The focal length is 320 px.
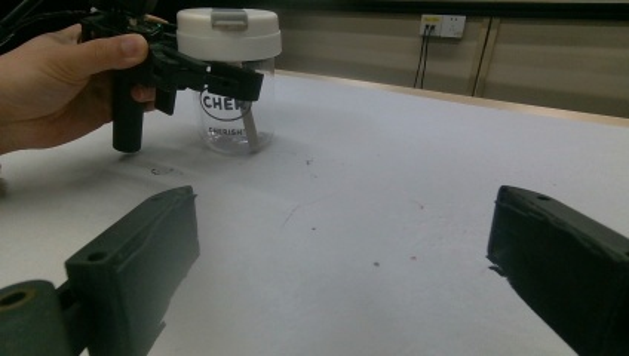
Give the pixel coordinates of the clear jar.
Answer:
[233, 123]

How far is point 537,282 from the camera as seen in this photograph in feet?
0.245

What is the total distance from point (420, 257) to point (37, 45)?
0.281 meters

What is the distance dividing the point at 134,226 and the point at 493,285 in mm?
172

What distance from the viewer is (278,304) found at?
161 mm

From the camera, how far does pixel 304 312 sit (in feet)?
0.515

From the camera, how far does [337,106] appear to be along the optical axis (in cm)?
40.8

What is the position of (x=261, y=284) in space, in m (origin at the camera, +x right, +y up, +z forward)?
(-0.028, -0.057, 0.172)

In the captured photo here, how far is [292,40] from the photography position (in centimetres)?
163.0

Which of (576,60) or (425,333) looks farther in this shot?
(576,60)

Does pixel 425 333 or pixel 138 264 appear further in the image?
pixel 425 333

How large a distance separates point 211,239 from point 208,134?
119mm

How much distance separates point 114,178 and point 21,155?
0.128m

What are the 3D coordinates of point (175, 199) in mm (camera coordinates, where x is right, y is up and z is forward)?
(-34, -5, 80)

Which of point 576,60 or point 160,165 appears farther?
point 576,60

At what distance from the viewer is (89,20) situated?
0.728 feet

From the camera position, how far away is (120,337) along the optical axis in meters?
0.060

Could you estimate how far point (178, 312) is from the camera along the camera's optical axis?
158 millimetres
